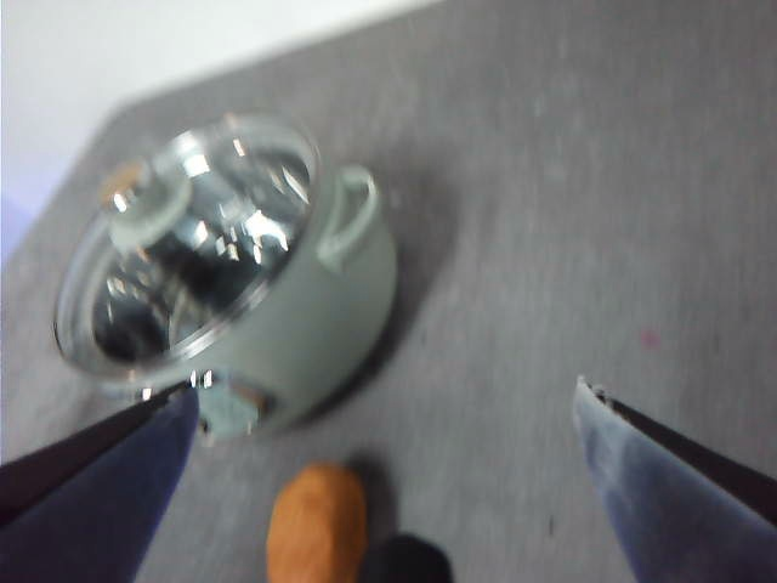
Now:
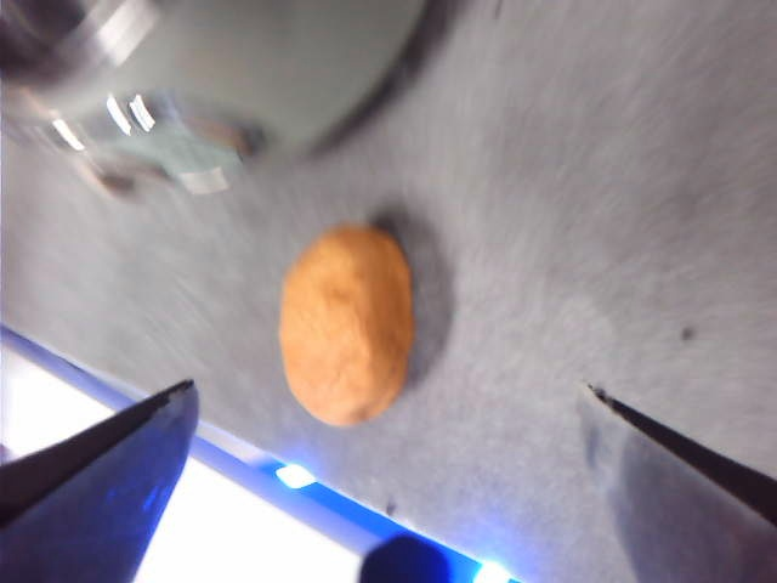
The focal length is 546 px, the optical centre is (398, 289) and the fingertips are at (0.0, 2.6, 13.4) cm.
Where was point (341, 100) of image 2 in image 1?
[324, 385]
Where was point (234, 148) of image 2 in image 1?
[257, 409]
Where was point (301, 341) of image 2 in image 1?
[283, 542]
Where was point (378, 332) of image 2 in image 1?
[339, 532]
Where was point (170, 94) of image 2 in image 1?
[228, 371]
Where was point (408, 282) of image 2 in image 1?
[365, 506]
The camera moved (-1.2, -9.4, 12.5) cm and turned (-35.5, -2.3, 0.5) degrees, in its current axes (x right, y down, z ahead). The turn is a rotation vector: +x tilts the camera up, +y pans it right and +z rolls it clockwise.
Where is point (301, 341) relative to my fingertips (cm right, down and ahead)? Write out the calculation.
Match in image 1: (283, 542)
Lens distortion: small
With the camera's turn undone = (283, 542) rotated by (35.5, 2.3, -0.5) degrees = (315, 187)
Shift in y = 187 - 341 = -154 px
Pixels from centre = 187 - 289 = -102 px
Depth = (focal length * move down - pixels from centre * move ahead) / shift = (546 * (-9.4) - (-102) * 12.5) / (-154) = (-5132.4 - (-1275)) / (-154) = -3857.4 / (-154) = 25.0 cm
Right of the camera = (x - centre x) * depth / focal length = (301 - 398) * 25.0 / 546 = -4.4 cm
Down from the camera = (y - centre y) * depth / focal length = (341 - 289) * 25.0 / 546 = 2.4 cm
Offset = (right, down, depth) - fingertips = (-4.4, 2.4, 25.0) - (0.0, 2.6, 13.4) = (-4.4, -0.2, 11.6) cm
Is that point where the fingertips would close? no
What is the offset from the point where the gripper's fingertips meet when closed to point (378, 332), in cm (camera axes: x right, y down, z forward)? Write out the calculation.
Match in image 1: (339, 532)
Lens distortion: small
With the camera's turn undone = (339, 532) rotated by (35.5, 2.3, -0.5) degrees = (366, 178)
Shift in y = 178 - 332 = -154 px
Pixels from centre = 178 - 289 = -111 px
Depth = (focal length * move down - pixels from centre * move ahead) / shift = (546 * (-9.4) - (-111) * 12.5) / (-154) = (-5132.4 - (-1387.5)) / (-154) = -3744.9 / (-154) = 24.3 cm
Right of the camera = (x - centre x) * depth / focal length = (378 - 398) * 24.3 / 546 = -0.9 cm
Down from the camera = (y - centre y) * depth / focal length = (332 - 289) * 24.3 / 546 = 1.9 cm
Offset = (right, down, depth) - fingertips = (-0.9, 1.9, 24.3) - (0.0, 2.6, 13.4) = (-0.9, -0.7, 10.9) cm
Is that point where the fingertips would close? no
